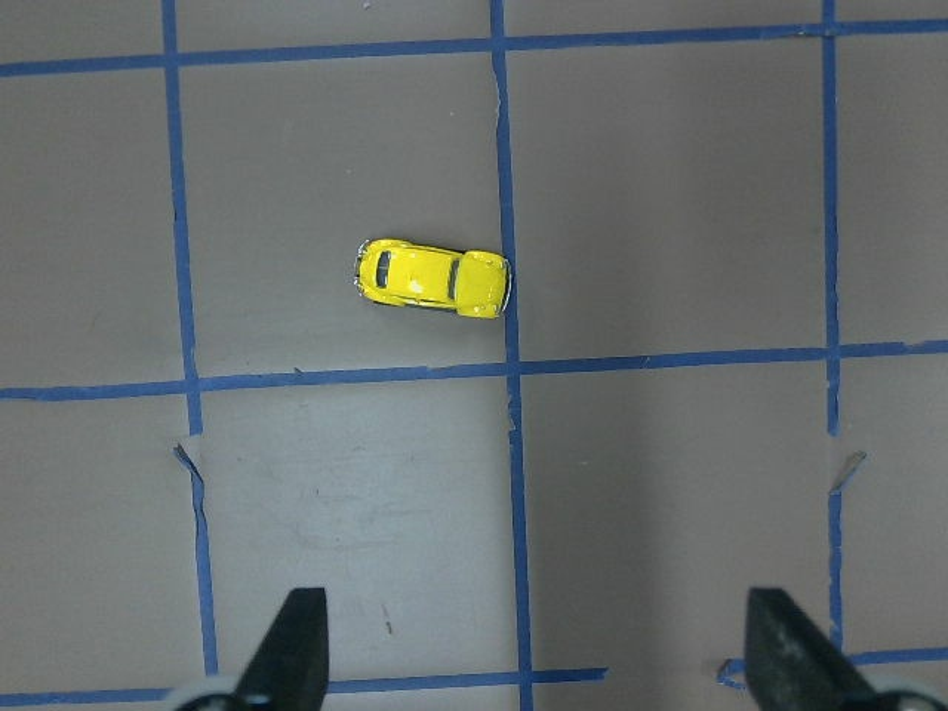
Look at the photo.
Operator: For alignment with the car, what lateral step should the arm take? Reply in plain English.
Robot: Best guess: 6.7 centimeters to the left.
Operator: Along the tool's up/down axis, how far is the car from the gripper's pointing line? Reply in plain English.
Robot: Looks like 8.2 centimeters up.
Operator: Along the line the hand is pointing, how far ahead of the fingertips does the car lie? Reply in plain English.
Robot: 32.6 centimeters.
